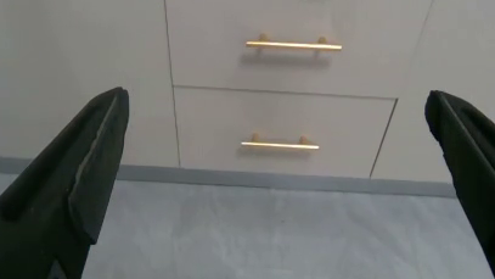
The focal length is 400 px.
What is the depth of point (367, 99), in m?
0.731
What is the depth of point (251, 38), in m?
0.648
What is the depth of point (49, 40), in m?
0.659
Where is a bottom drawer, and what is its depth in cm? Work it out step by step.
Position in the image: (282, 118)
Edge pixels: (179, 126), (382, 138)
Size in the image = √((382 − 179)² + (138 − 126)²) = 203 px
True size ≈ 40.5 cm
Distance from the camera = focal length × true size / size in the image = 400 × 40.5 / 203 = 79.8 cm
